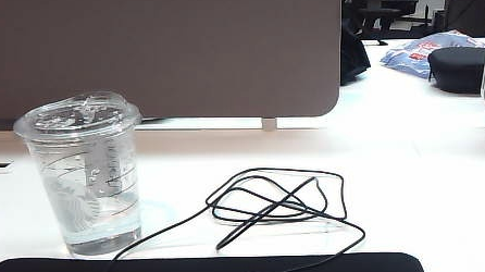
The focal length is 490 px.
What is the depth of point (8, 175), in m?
0.593
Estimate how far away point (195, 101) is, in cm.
70.0
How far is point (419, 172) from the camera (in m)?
0.590
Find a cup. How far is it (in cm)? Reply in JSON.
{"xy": [79, 137], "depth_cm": 37.5}
